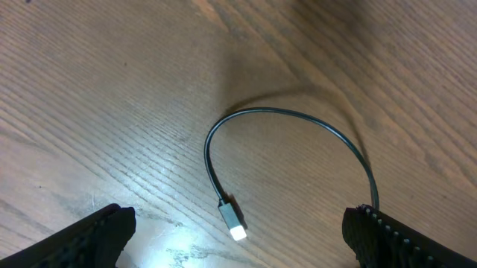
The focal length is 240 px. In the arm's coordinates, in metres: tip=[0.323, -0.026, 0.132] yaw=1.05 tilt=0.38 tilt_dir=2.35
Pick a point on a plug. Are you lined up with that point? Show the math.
Plug: pixel (231, 213)
Spot straight below the gripper: (223, 155)
Offset right in the picture ≈ 0.008 m
Offset up in the picture ≈ -0.056 m
Picture right, in the arm's axes = (cos(yaw), sin(yaw)) = (cos(1.05), sin(1.05)) = (0.498, 0.867)
Picture up, in the arm's axes = (-sin(yaw), cos(yaw)) = (-0.867, 0.498)
Move = offset right · picture right + offset up · picture up = 0.008 · (0.498, 0.867) + (-0.056) · (-0.867, 0.498) = (0.053, -0.021) m
Target = tip + move = (0.323, -0.026) + (0.053, -0.021) = (0.376, -0.047) m
Distance to move = √(0.053² + (-0.021)²) = 0.057 m
Lined up (within 0.02 m)? 0.057 ≥ 0.02, so no
